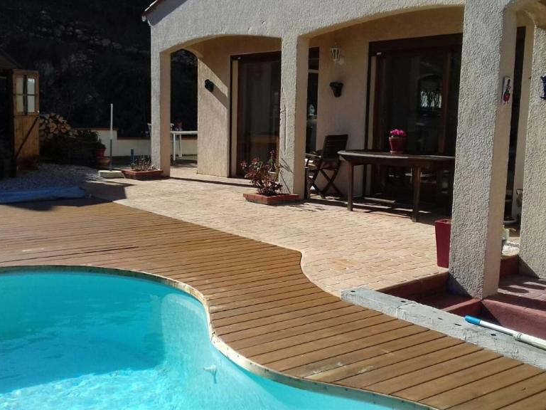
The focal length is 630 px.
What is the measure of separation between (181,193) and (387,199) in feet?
11.3

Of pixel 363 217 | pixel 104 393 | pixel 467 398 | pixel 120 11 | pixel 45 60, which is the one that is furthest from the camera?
pixel 120 11

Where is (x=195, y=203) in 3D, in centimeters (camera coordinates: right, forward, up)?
(-120, 976, 3)

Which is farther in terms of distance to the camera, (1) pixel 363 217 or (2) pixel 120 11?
(2) pixel 120 11

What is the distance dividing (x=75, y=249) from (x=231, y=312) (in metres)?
2.56

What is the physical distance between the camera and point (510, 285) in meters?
5.45

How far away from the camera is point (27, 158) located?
523 inches

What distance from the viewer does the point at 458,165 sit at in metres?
5.09

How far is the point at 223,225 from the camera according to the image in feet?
26.0

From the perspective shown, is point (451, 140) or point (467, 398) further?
point (451, 140)

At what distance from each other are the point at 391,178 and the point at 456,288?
4.77 meters

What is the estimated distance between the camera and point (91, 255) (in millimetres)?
6173

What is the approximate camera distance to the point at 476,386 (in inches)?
136

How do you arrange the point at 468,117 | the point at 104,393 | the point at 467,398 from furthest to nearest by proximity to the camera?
the point at 468,117, the point at 104,393, the point at 467,398

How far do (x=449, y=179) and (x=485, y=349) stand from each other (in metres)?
4.99

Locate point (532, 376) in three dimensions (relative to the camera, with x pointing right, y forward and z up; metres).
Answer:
(1.49, 3.63, -0.98)

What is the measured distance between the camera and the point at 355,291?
494 centimetres

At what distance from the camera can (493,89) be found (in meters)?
4.76

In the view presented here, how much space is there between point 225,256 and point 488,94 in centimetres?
291

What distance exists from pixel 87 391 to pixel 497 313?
3.08m

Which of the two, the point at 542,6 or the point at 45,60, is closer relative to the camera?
the point at 542,6

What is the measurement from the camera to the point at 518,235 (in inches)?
284

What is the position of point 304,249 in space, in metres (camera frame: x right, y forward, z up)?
(0.33, 6.60, -0.47)
